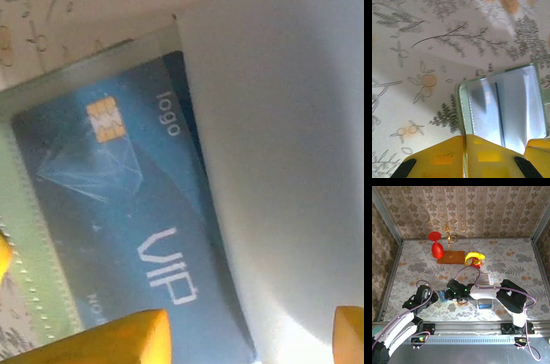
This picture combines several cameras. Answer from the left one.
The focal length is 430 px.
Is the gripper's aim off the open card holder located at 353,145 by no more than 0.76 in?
No

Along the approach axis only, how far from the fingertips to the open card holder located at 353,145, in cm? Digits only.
1.5

